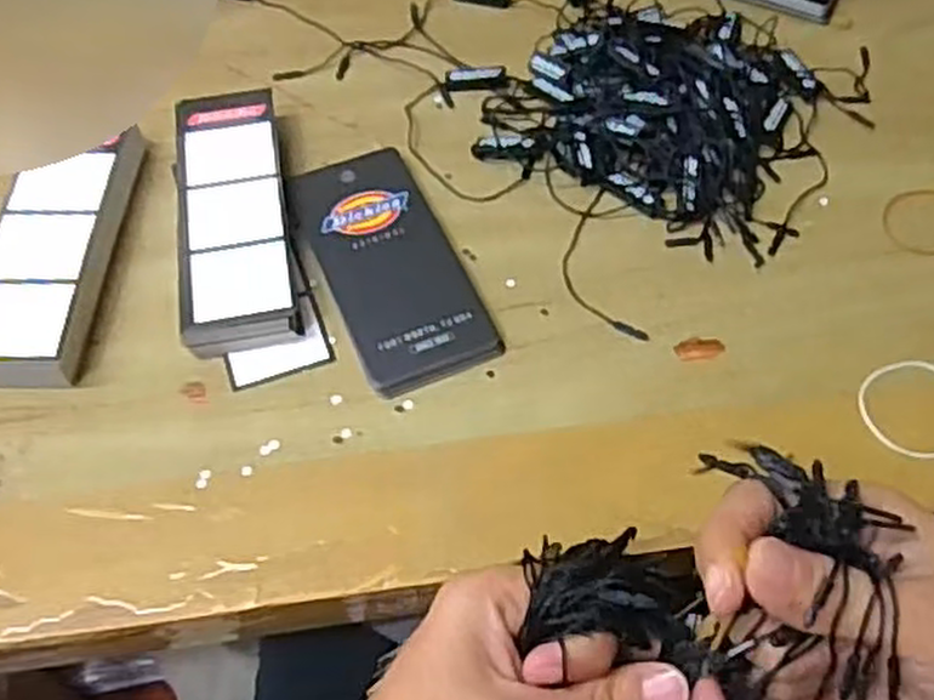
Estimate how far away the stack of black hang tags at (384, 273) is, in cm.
36.0
